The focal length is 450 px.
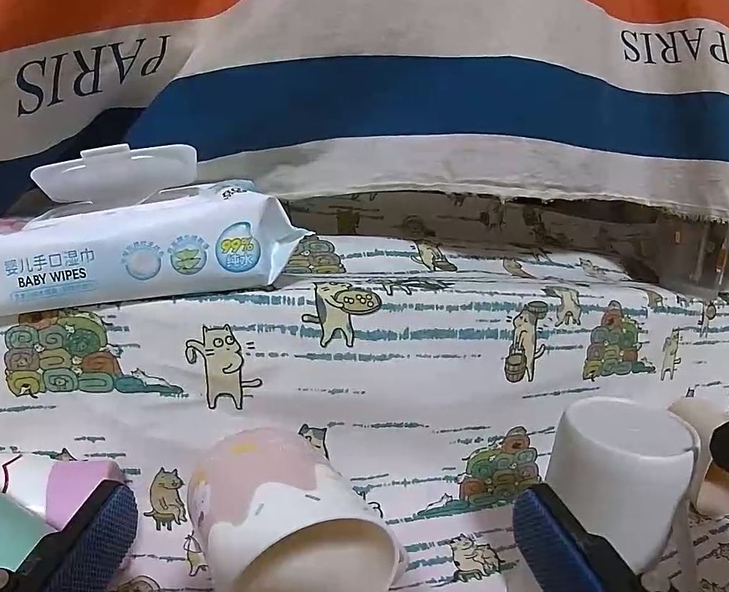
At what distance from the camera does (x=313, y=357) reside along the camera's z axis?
25.3cm

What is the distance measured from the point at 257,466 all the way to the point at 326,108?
245 mm

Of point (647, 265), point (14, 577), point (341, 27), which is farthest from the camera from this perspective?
point (647, 265)

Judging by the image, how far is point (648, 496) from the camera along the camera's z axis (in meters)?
0.146

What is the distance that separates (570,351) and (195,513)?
275mm

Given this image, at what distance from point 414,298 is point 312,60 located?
179 mm

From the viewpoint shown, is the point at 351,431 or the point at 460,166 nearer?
the point at 351,431

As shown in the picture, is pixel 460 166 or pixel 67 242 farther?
pixel 460 166

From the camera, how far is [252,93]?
281 millimetres

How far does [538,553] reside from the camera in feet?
0.291

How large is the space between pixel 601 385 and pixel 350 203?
26.9cm

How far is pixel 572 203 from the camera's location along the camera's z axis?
0.502 metres

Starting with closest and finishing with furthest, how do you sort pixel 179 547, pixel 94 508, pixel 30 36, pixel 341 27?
pixel 94 508 → pixel 30 36 → pixel 179 547 → pixel 341 27

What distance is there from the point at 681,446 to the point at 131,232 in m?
0.281

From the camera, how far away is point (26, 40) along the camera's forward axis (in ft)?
0.538

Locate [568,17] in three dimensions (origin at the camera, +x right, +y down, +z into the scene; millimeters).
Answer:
(177, -241, 299)

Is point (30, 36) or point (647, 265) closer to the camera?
point (30, 36)

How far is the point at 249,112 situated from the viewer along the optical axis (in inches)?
11.29

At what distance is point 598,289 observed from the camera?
1.079 feet

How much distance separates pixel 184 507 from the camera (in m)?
0.245

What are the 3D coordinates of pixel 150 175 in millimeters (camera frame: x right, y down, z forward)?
(-127, -77, 243)

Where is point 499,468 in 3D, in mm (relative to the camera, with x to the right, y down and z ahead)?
(105, 127, 311)

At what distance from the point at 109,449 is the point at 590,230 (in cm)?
54.2
